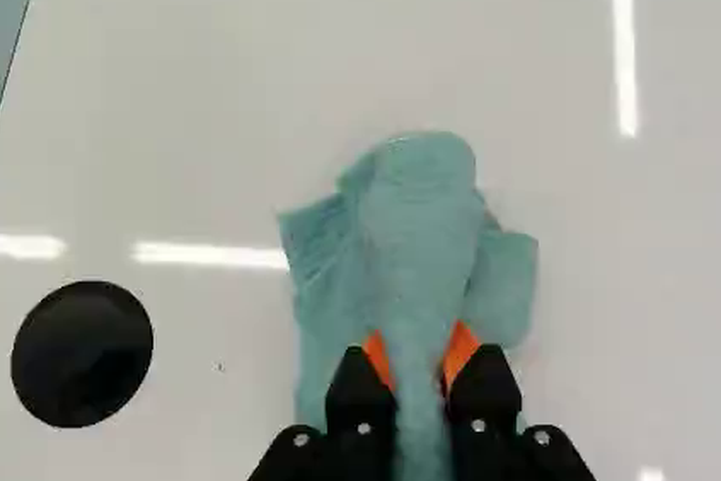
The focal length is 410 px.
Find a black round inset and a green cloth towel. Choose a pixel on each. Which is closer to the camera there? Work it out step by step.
Black round inset: at (82, 350), depth ≈ 24.9 cm
Green cloth towel: at (404, 254), depth ≈ 15.6 cm
Depths: 15.6 < 24.9
Answer: green cloth towel
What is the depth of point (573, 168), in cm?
27.7
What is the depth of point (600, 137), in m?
0.28
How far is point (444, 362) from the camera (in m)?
0.14
